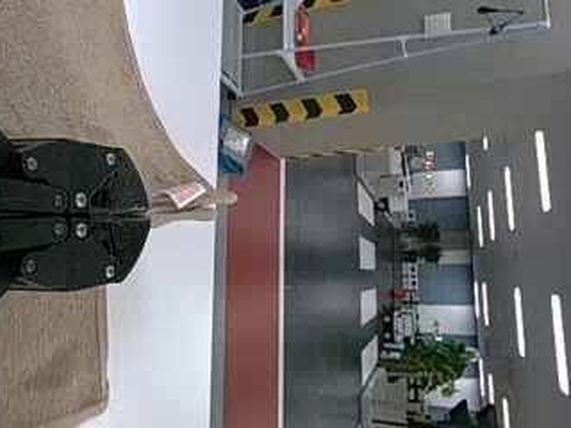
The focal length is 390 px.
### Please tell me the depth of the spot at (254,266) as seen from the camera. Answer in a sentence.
The spot at (254,266) sits about 269cm away.

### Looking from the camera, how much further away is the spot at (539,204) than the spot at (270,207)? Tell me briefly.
Roughly 294cm farther from the camera.

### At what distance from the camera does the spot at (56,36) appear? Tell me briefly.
Depth: 29cm.

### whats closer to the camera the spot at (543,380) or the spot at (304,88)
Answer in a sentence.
The spot at (304,88) is closer to the camera.

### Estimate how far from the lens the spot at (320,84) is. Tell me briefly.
About 212cm from the camera.

